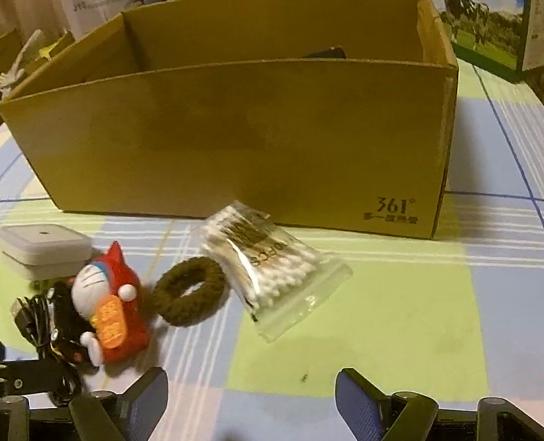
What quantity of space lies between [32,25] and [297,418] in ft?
6.446

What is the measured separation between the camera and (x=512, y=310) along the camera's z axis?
0.216m

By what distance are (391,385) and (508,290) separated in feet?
0.345

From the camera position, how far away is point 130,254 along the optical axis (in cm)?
29.7

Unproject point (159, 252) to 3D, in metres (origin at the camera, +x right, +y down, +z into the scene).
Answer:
(-0.083, 0.023, 0.293)

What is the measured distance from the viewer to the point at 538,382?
0.179m

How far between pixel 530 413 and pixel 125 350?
234 mm

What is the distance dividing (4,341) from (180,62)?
13.73 inches

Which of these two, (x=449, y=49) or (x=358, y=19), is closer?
(x=449, y=49)

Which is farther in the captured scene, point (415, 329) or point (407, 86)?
point (415, 329)

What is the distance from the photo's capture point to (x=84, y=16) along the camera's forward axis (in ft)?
1.557

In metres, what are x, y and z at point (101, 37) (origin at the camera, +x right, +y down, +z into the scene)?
(-0.178, -0.204, 0.375)

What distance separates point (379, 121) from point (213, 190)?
0.419 ft

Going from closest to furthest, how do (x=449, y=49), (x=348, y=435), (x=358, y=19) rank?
(x=348, y=435)
(x=449, y=49)
(x=358, y=19)

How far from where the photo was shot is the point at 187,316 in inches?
9.43

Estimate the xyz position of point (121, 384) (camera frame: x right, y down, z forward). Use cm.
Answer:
(-9.0, 9.6, 21.4)

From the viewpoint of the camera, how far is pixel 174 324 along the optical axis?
241mm

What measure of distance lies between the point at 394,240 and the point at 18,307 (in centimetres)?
26.8

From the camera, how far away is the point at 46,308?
234mm

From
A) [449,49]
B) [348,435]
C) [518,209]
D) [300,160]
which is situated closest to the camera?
[348,435]

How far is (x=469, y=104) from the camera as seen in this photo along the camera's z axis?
1.303ft

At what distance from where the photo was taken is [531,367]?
18.6 centimetres

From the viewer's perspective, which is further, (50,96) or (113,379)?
(50,96)
